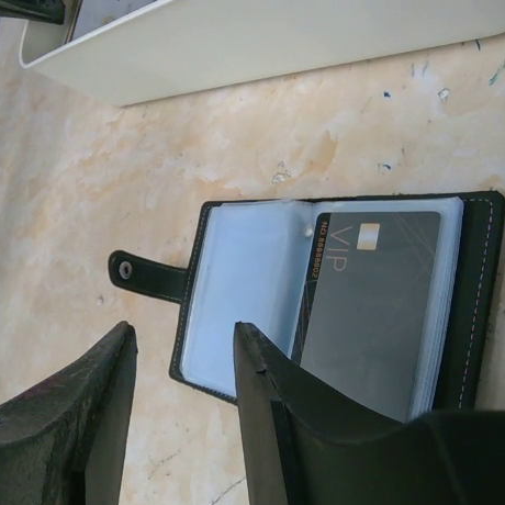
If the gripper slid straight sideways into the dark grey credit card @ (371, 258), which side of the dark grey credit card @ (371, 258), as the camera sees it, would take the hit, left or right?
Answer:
Left.
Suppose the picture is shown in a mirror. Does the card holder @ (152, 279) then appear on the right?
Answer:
Yes.
